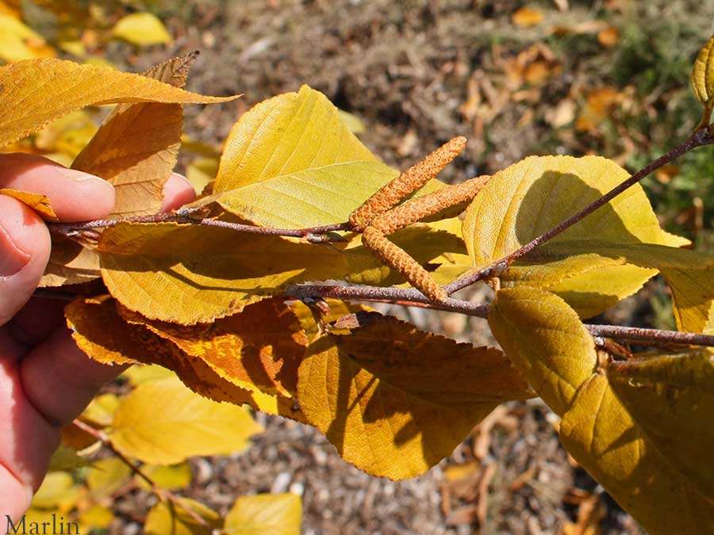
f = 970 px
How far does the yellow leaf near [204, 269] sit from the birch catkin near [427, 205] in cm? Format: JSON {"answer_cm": 6.2}
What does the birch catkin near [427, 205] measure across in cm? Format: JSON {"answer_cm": 0.5}
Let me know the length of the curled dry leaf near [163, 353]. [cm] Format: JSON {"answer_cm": 7.2}
